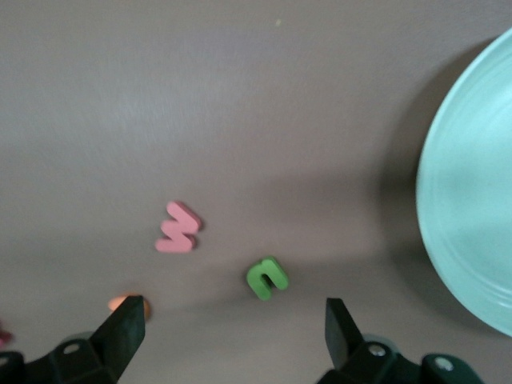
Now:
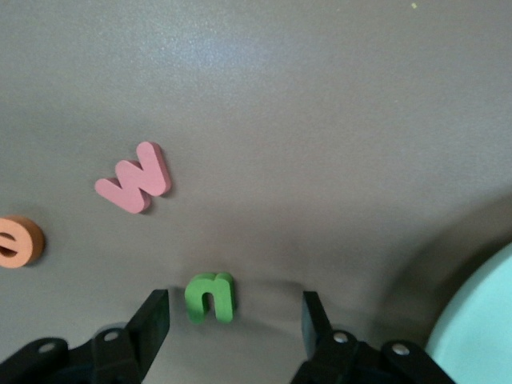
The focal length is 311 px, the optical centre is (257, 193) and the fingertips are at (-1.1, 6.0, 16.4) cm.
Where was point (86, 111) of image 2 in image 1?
[125, 205]
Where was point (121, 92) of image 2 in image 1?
[138, 182]
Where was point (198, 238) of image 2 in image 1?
[236, 243]
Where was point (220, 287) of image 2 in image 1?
[268, 267]
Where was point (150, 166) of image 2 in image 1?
[181, 216]
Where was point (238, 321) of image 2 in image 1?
[293, 283]
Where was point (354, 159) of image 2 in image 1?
[301, 136]
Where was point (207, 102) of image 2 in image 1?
[191, 156]
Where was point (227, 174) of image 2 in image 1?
[230, 193]
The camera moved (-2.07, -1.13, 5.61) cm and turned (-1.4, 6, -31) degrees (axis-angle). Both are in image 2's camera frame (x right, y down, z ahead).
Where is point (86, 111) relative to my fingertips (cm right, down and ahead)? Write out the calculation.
Match in image 1: (125, 205)
Lens distortion: small
Without the rotation = (125, 205) rotated by (1.4, -6, 31) degrees = (102, 116)
Shift in x = 102 - 86 = 16 px
Pixels from centre = 102 - 257 = -155 px
Depth = (focal length · move right - pixels from centre · move ahead) / shift = (311 · (-2.07) - (-155) · 5.61) / 16 = (-643.77 - (-869.55)) / 16 = 225.78 / 16 = 14.1 cm
Right of the camera ≈ -7.9 cm
Down from the camera ≈ -3.8 cm
Offset = (right, down, depth) - fingertips = (-7.9, -3.8, 14.1) - (-1.1, 6.0, 16.4) = (-6.8, -9.8, -2.3) cm
Between the fingers? no
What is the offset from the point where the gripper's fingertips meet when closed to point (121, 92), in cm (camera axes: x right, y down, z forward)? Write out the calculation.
Match in image 1: (138, 182)
Lens distortion: small
Without the rotation = (138, 182) rotated by (1.4, -6, 31) degrees = (126, 103)
Shift in y = 103 - 92 = 11 px
Pixels from centre = 103 - 193 = -90 px
Depth = (focal length · move down - pixels from centre · move ahead) / shift = (311 · (-1.13) - (-90) · 5.61) / 11 = (-351.43 - (-504.9)) / 11 = 153.47 / 11 = 14.0 cm
Right of the camera = (x - centre x) · depth / focal length = (121 - 257) · 14.0 / 311 = -6.1 cm
Down from the camera = (y - centre y) · depth / focal length = (92 - 193) · 14.0 / 311 = -4.5 cm
Offset = (right, down, depth) - fingertips = (-6.1, -4.5, 14.0) - (-1.1, 6.0, 16.4) = (-5.0, -10.5, -2.4) cm
Between the fingers? no
